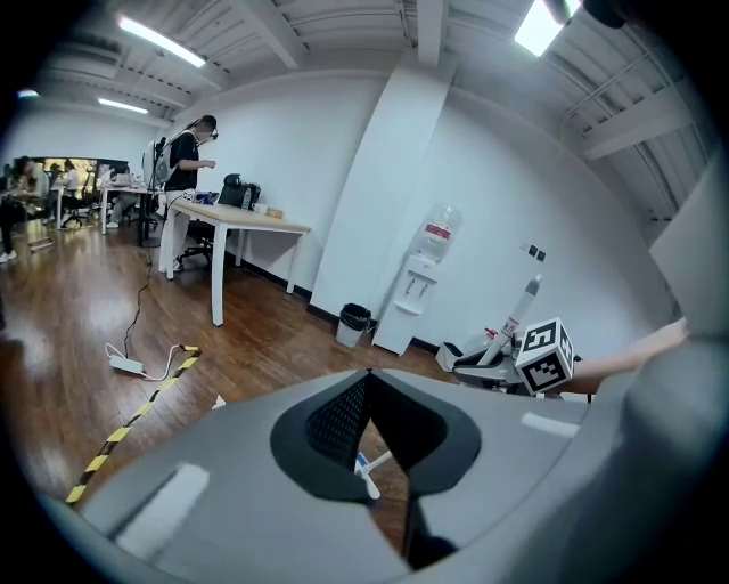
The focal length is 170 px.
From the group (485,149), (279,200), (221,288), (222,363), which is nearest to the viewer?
(222,363)

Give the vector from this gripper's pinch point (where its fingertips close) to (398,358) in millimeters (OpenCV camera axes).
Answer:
(281, 584, 1320)

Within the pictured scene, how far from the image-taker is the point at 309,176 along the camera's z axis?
1553 mm

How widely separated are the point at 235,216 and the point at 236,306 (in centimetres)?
76.7

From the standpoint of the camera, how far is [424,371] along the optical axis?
4.479ft

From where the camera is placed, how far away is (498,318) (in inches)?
57.39

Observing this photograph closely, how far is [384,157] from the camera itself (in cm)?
117.3

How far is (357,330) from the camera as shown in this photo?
1302 mm

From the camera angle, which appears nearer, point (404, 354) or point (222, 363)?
point (222, 363)

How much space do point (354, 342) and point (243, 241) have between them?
188.4 centimetres

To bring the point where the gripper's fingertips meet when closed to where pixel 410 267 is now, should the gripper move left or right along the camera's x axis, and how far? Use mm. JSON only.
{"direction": "right", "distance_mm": 336}

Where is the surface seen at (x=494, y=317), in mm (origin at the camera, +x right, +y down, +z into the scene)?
(1292, 314, 1464)

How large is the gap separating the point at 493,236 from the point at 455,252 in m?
0.41

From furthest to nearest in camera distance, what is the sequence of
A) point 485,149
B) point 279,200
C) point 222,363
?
point 279,200
point 485,149
point 222,363

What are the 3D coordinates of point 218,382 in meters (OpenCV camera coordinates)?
(-0.757, 0.498, 0.656)

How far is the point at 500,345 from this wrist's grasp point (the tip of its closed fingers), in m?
0.26

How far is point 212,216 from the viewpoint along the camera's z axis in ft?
2.50

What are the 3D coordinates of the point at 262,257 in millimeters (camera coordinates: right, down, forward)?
(-1246, -352, 1897)

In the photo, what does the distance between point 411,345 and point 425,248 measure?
3.287ft

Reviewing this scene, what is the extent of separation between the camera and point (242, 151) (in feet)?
5.34

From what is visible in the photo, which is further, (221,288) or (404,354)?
(404,354)

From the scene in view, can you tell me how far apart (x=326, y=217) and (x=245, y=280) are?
3.769 feet

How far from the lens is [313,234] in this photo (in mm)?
1691

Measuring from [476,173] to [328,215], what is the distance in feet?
4.78

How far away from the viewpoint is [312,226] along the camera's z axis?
65.89 inches

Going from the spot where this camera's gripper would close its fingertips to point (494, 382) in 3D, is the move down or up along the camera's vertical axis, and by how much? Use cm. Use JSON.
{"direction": "down", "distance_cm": 10.2}
